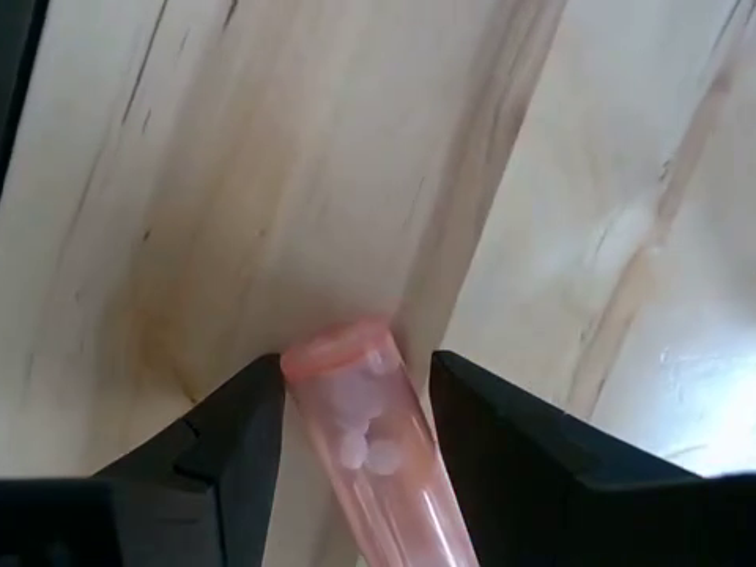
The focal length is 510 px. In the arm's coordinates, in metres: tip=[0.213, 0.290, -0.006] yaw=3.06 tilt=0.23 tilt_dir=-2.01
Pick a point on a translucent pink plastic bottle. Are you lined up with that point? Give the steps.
Translucent pink plastic bottle: pixel (372, 446)
Going straight down, the gripper lands at: (365, 371)
Gap right in the picture ≈ 0.000 m
Gap up in the picture ≈ -0.015 m
Picture right, in the arm's axes = (cos(yaw), sin(yaw)) = (cos(3.06), sin(3.06)) = (-0.997, 0.082)
Picture up, in the arm's axes = (-sin(yaw), cos(yaw)) = (-0.082, -0.997)
Move = gap right × picture right + gap up × picture up = 0.000 × (-0.997, 0.082) + (-0.015) × (-0.082, -0.997) = (0.001, 0.015) m
Target = tip + move = (0.213, 0.290) + (0.001, 0.015) = (0.214, 0.305) m
Length of the move = √(0.001² + 0.015²) = 0.015 m
Lined up (within 0.02 m)? 0.015 < 0.02, so yes
